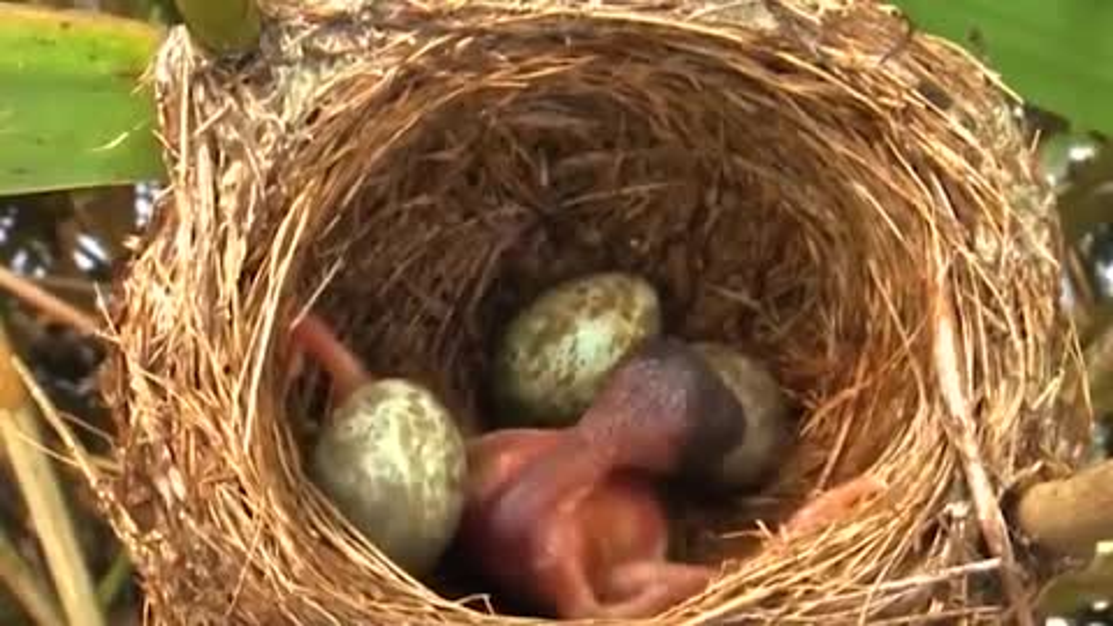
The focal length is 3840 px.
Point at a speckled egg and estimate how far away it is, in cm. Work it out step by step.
Location: (395, 469)
Opposite edges: (367, 386), (427, 569)
Apparent span = sqrt((427 - 367)**2 + (569 - 386)**2) = 193 px
Physical span ~ 1.8 cm
Distance from the camera = focal length * physical span / apparent span = 3840 * 1.8 / 193 = 35.8 cm
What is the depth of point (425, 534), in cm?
36.0
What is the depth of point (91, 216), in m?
0.404
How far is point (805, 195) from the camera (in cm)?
38.1
